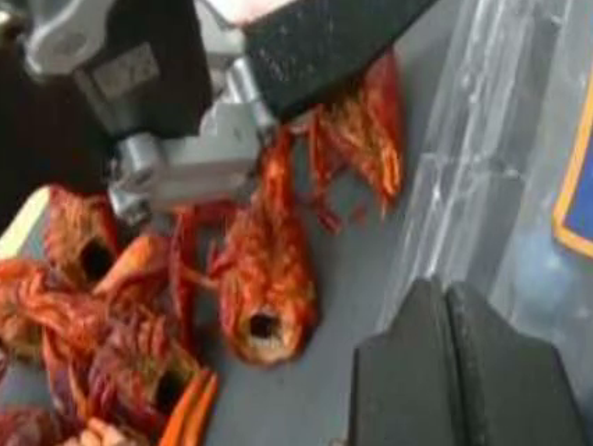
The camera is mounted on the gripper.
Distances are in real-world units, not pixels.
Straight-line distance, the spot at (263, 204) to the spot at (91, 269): 4 inches.
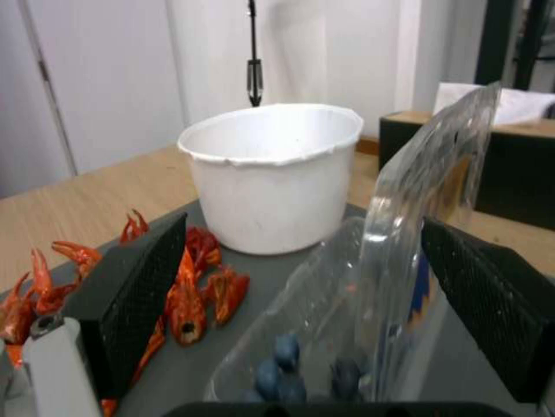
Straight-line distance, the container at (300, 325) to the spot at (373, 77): 18 inches.
